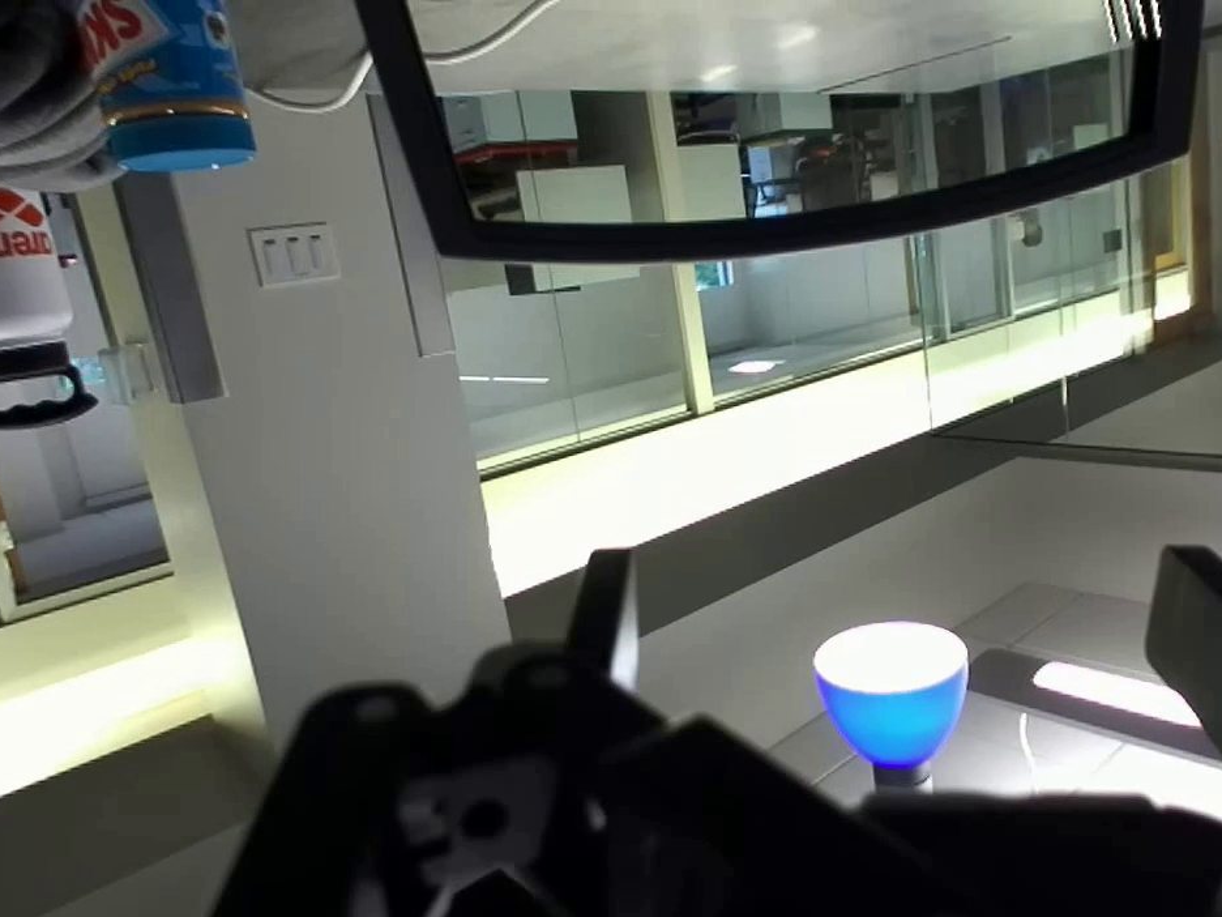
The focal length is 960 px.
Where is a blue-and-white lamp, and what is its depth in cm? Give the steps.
Pixel: (892, 700)
Edge pixels: (821, 703), (964, 703)
Span in pixels = 964 − 821 = 143 px
Real span ≈ 19.1 cm
Distance from the camera = focal length × real span / span in pixels = 960 × 19.1 / 143 = 128.2 cm
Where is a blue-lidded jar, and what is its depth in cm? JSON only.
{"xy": [159, 97], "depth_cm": 50.1}
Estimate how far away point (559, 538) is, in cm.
342.8
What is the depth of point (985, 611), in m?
3.657
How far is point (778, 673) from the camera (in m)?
2.933
